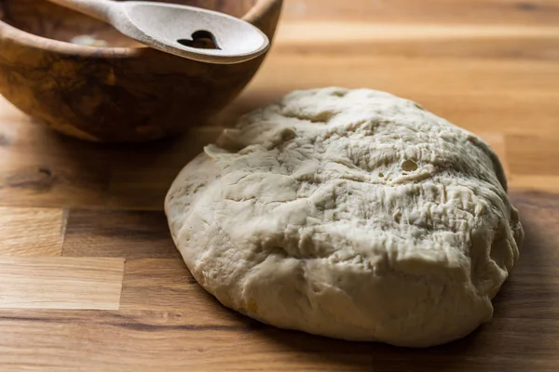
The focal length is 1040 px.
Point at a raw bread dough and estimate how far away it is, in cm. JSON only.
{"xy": [349, 219], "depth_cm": 53.7}
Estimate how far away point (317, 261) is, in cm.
52.6
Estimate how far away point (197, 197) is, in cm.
57.5
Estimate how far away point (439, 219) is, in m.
0.536
